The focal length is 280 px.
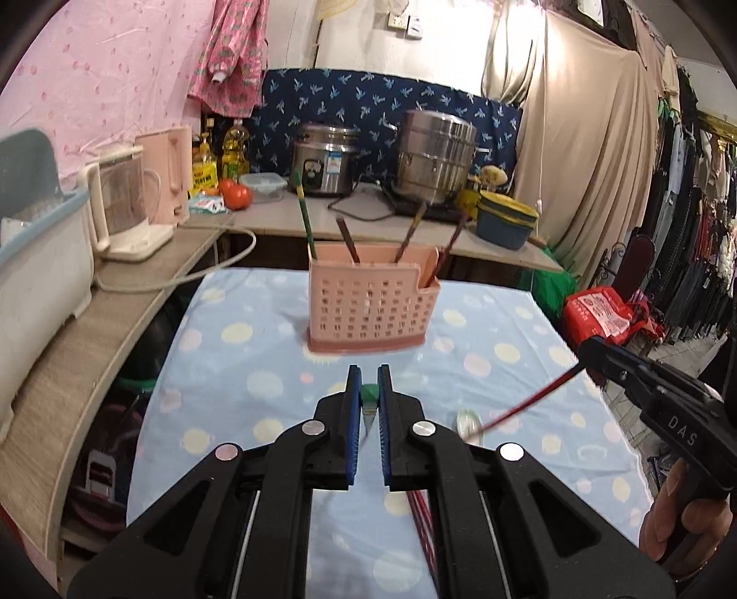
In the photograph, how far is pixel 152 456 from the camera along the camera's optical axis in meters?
0.212

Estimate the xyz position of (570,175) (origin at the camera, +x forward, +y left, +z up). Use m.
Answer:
(0.979, -0.938, 0.576)

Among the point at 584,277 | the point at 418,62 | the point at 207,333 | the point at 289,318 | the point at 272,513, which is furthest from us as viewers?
the point at 584,277

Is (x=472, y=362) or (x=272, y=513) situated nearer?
(x=272, y=513)

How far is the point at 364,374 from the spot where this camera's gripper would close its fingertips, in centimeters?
26.0

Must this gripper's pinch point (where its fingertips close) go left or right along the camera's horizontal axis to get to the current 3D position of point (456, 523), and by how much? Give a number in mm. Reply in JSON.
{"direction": "right", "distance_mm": 17}

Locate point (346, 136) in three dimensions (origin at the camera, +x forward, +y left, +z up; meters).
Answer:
(0.861, 0.078, 0.561)

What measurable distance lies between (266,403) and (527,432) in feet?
1.145

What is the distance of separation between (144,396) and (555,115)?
5.482 feet

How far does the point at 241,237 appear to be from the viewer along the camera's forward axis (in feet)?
2.549

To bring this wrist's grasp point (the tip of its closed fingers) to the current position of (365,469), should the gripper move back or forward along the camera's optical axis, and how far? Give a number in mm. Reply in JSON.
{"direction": "forward", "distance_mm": 135}

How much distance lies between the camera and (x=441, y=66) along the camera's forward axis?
974 mm

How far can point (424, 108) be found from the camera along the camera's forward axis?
3.299 feet

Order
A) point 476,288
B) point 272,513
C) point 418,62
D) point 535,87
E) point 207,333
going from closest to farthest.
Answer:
point 272,513 → point 207,333 → point 476,288 → point 535,87 → point 418,62

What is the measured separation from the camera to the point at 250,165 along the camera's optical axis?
1.150m

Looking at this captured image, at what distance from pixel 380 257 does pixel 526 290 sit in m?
0.849

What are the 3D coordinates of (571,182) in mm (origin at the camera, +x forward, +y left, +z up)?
(998, -954, 547)

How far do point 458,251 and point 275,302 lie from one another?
523mm

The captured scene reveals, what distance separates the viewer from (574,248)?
46.76 inches

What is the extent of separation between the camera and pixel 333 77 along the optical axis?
90.2cm

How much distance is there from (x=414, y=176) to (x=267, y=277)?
1.932 ft

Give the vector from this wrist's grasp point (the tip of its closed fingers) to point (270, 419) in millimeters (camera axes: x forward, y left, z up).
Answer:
(166, 115, -106)

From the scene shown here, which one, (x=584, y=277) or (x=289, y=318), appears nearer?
(x=289, y=318)

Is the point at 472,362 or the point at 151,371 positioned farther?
the point at 151,371

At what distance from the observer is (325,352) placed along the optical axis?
40.5 cm

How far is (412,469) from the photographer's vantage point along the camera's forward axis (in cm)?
6.2

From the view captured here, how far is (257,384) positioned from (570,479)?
0.443 meters
